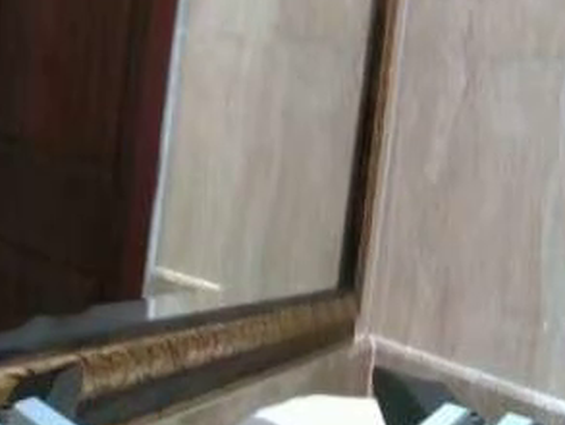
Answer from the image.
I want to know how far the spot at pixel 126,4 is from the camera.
96.9 cm
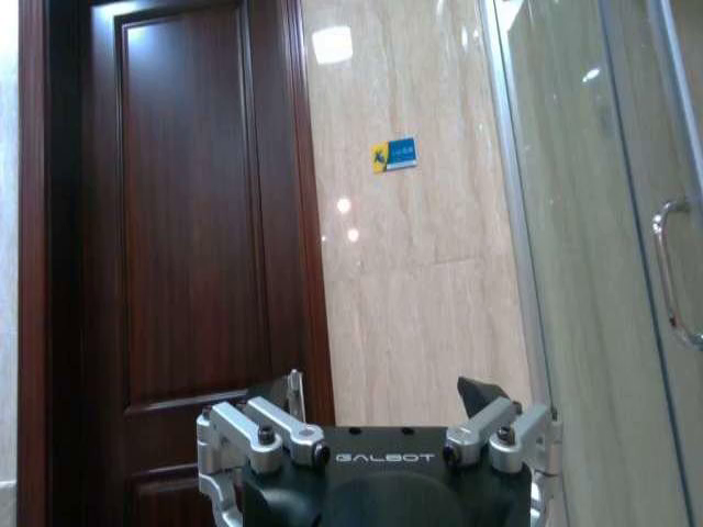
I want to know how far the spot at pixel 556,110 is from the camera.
79.0 cm
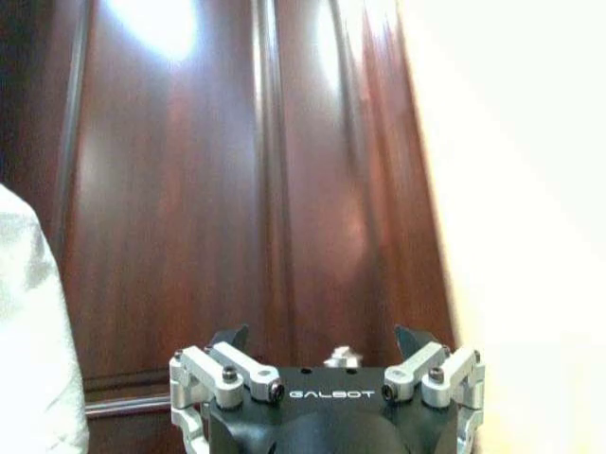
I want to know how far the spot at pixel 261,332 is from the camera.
44.3 cm
